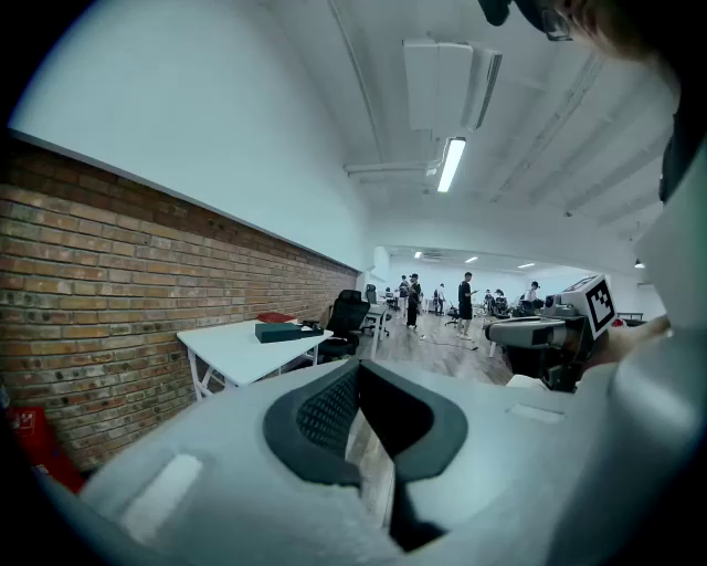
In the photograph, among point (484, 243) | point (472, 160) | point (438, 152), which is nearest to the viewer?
point (438, 152)

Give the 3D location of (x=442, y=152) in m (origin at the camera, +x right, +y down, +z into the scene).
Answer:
(1.087, -1.612, 1.644)

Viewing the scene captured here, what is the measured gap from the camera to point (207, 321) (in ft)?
2.663

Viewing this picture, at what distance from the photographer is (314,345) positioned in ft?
3.040

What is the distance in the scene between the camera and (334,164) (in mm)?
1846

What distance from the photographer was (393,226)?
142.25 inches

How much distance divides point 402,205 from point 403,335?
3.060 meters

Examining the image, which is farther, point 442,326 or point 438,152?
point 442,326

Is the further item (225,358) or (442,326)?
(442,326)

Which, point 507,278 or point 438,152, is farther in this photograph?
point 507,278

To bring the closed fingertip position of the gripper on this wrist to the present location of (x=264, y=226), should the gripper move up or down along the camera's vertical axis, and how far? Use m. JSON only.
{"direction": "up", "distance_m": 0.432}

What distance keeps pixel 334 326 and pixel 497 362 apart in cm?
292.9

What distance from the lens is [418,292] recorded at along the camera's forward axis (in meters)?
4.714

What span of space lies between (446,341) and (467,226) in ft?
8.738

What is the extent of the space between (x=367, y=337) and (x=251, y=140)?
3551 mm

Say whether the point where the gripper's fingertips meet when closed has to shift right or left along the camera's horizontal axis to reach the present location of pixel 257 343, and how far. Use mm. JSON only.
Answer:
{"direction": "left", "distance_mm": 535}

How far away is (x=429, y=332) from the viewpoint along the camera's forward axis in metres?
4.213

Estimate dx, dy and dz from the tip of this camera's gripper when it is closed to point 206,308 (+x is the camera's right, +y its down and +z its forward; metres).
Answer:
(-0.912, 0.118, 0.696)

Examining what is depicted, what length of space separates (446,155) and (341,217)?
164.3 centimetres

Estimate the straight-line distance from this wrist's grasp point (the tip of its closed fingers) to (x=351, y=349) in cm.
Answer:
175.7

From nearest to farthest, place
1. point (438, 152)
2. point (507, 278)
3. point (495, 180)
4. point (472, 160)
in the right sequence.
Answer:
1. point (438, 152)
2. point (472, 160)
3. point (495, 180)
4. point (507, 278)

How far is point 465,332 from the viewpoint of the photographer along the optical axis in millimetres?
3675

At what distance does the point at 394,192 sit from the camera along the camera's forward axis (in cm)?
320.1

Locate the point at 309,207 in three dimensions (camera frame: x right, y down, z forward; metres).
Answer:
(-0.447, -0.721, 1.531)

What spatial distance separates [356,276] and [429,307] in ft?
9.662

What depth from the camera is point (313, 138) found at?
4.401ft

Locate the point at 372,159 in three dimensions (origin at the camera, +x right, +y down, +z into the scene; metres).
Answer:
(0.285, -1.987, 2.384)
